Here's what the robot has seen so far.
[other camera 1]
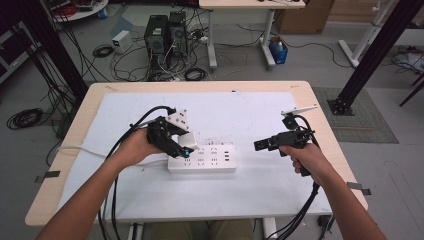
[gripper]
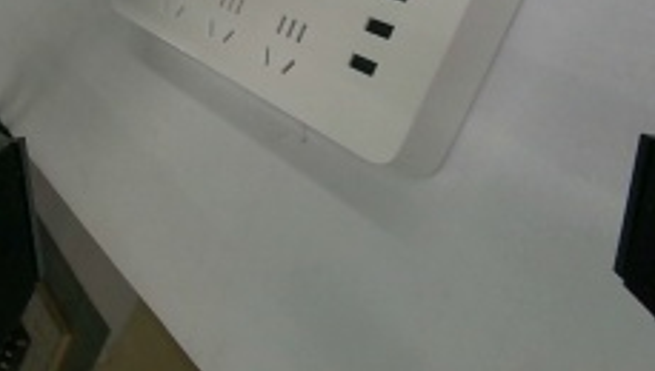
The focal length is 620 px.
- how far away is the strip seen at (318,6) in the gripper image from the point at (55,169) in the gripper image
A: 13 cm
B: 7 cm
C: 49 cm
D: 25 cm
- D
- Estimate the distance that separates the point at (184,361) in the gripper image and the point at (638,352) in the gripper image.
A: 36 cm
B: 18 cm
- A
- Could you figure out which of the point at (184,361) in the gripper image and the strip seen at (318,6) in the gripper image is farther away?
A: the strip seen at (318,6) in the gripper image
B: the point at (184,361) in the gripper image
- B
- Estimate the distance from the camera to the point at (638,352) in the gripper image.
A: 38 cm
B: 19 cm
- B
